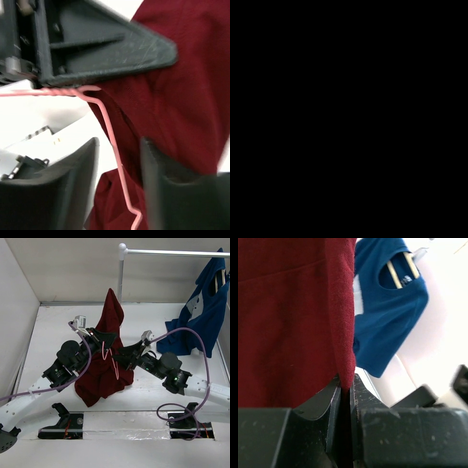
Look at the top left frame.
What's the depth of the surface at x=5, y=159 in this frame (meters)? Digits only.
0.40
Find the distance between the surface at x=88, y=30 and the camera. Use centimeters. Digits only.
13
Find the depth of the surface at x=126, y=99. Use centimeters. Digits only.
13
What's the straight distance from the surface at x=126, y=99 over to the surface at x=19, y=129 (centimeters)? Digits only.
71
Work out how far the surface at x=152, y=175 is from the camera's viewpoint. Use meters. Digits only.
0.09
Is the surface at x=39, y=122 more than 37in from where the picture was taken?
no
